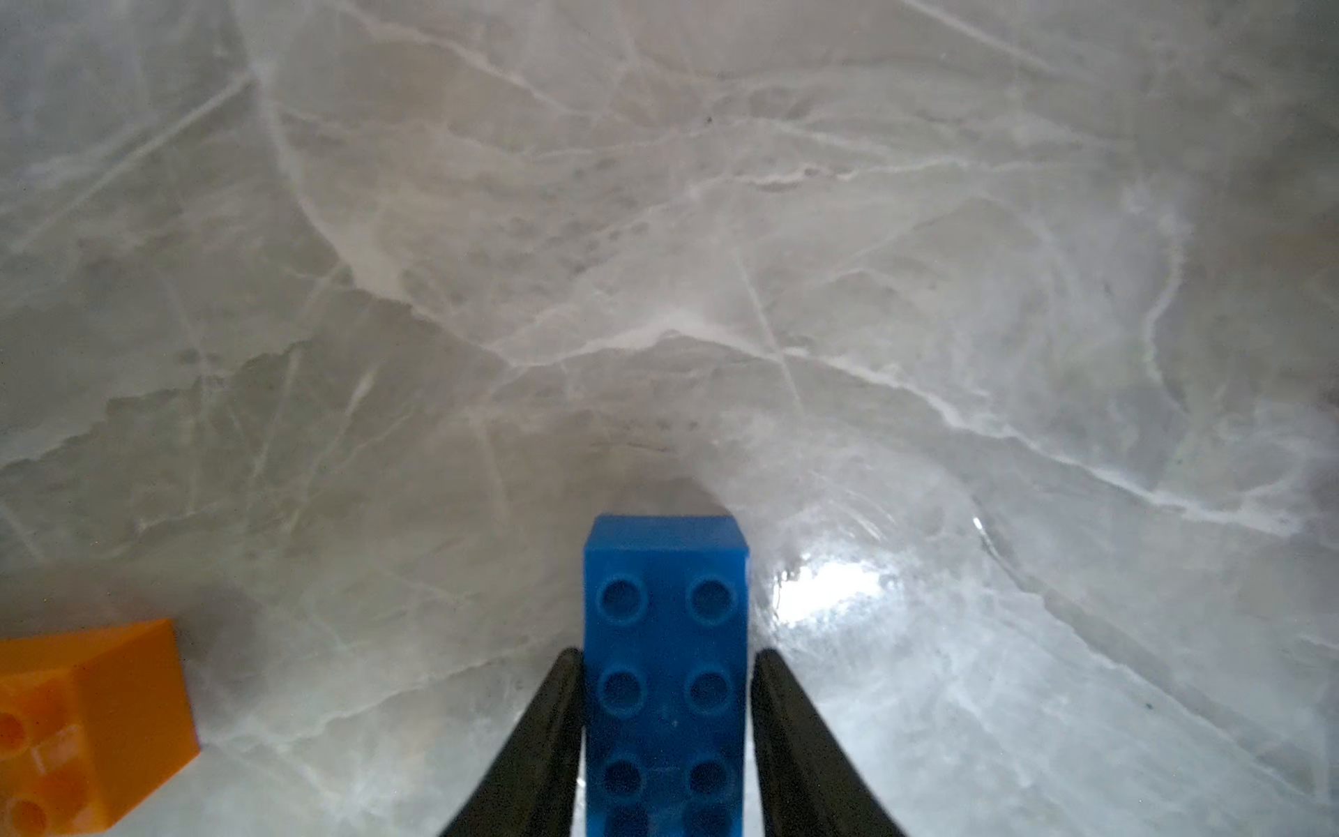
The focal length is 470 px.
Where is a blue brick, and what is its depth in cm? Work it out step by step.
Position in the image: (667, 568)
Endpoints: (585, 676), (745, 676)
Apparent span = 745 − 585 = 160 px
Physical span ≈ 2.9 cm
Depth = focal length × physical span / apparent span = 470 × 2.9 / 160 = 8.5 cm
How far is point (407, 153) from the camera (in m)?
0.100
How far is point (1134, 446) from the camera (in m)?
0.107
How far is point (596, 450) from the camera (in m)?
0.106
